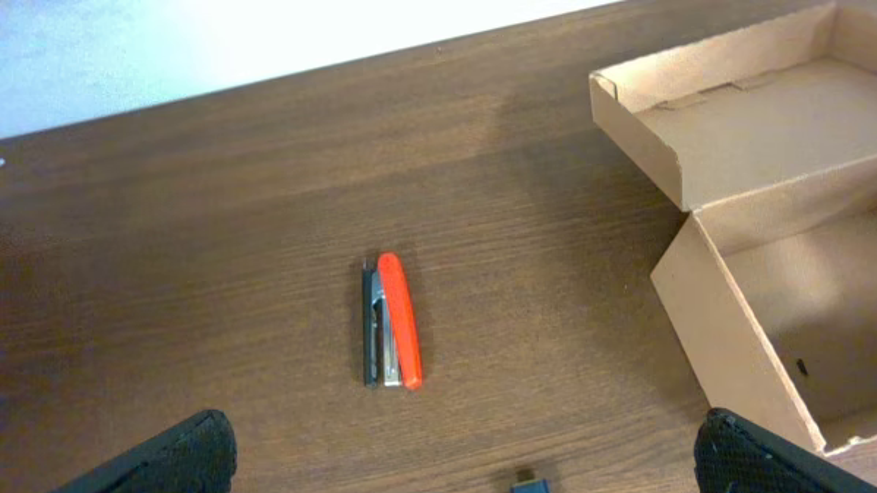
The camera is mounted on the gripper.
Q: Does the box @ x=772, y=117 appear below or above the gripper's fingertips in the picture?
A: In the picture, the box @ x=772, y=117 is above the gripper's fingertips.
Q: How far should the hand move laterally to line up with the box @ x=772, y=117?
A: 21.2 cm to the right, approximately.
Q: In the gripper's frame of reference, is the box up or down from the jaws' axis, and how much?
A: Roughly 1.9 cm up.
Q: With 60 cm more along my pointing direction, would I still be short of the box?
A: No.
